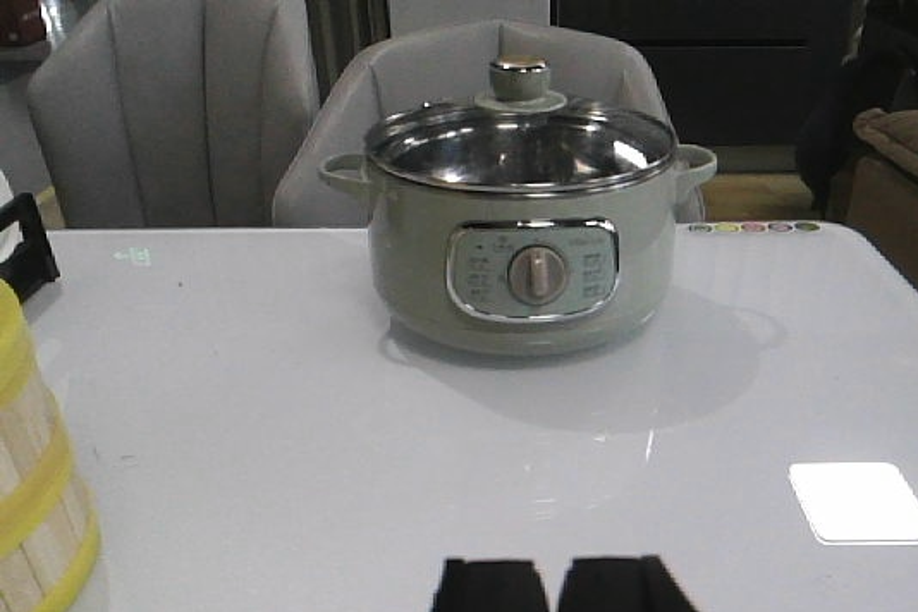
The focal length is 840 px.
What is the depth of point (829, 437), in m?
0.571
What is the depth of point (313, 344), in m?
0.675
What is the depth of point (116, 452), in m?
0.550
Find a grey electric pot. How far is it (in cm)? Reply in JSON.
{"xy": [521, 205], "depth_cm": 56.3}
